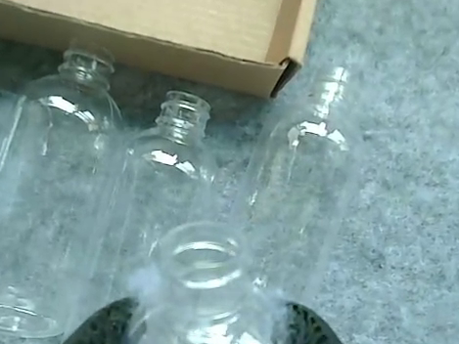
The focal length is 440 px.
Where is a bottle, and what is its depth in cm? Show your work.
Position in the image: (25, 274)
Edges: (7, 331), (94, 53)
Apparent size = sqrt((94 - 7)^2 + (331 - 53)^2) = 291 px
Physical size: about 11.9 cm
Distance from the camera = focal length * physical size / apparent size = 440 * 11.9 / 291 = 18.0 cm
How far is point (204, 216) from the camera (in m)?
0.191
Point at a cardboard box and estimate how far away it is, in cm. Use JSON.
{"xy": [236, 40], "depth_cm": 19.3}
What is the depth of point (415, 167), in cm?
19.8
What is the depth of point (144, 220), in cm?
19.0
